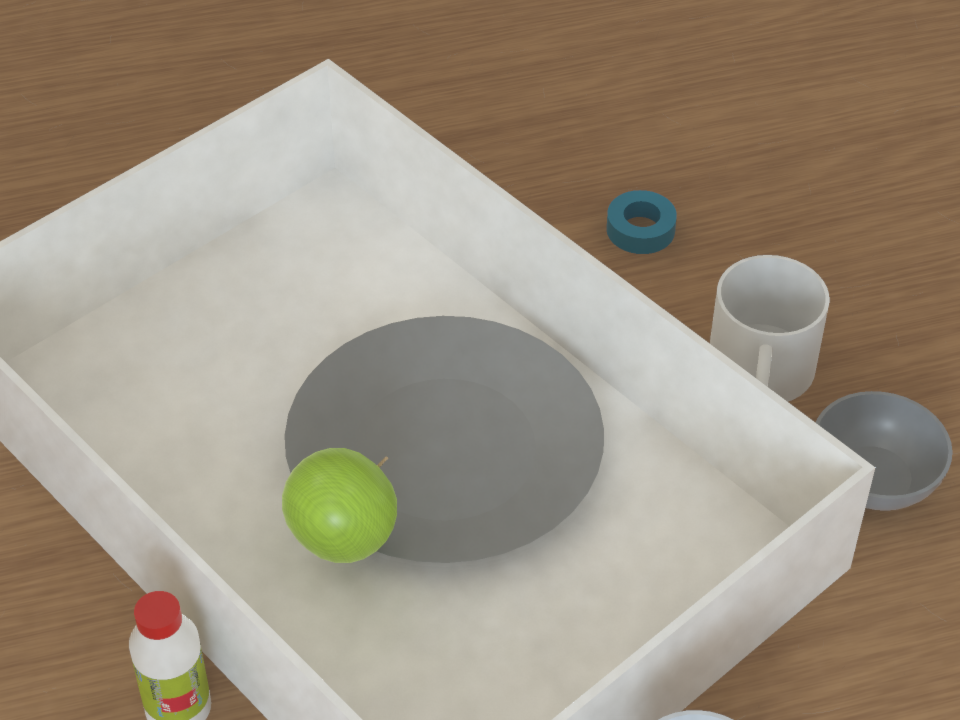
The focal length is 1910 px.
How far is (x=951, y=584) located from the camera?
1413 millimetres

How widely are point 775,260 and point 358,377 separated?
34.5 cm

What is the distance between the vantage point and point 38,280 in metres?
1.52

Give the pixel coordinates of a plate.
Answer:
(457, 431)

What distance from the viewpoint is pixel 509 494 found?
1.46 meters

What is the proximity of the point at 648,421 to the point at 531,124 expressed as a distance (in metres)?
0.37

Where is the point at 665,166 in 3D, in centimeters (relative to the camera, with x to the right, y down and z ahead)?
(16.6, -17.3, 171.5)

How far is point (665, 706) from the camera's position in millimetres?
1312

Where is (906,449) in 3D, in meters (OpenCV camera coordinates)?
(0.331, 0.069, 1.486)

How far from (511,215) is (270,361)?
0.23m

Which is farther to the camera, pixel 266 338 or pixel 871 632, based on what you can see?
pixel 266 338

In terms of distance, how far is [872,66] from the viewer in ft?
5.93

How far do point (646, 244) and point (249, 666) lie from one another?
541mm

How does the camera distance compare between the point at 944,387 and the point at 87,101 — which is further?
the point at 87,101

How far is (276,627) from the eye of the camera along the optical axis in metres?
1.38

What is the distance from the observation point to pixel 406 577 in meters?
1.41

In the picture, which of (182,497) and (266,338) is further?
(266,338)

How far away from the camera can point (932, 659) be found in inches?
53.91
